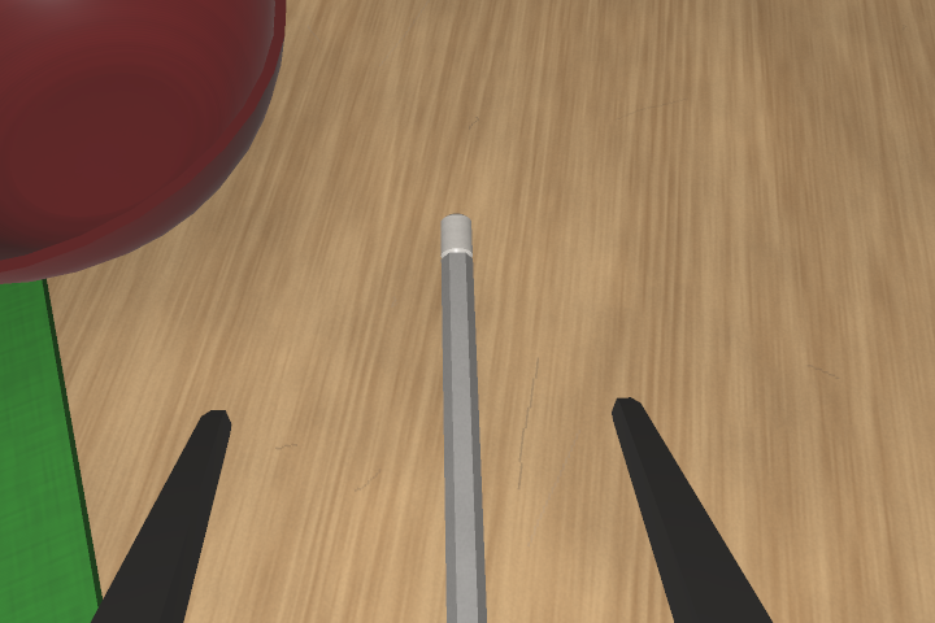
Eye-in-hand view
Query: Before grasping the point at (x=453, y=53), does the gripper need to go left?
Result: no
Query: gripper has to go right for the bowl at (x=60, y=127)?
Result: no
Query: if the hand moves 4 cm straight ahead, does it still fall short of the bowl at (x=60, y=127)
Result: yes
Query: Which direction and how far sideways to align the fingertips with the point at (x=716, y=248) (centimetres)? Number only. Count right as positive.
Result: 9.1
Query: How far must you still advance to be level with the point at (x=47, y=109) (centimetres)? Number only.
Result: 11.9
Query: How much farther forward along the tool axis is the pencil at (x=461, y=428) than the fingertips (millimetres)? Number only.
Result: 14
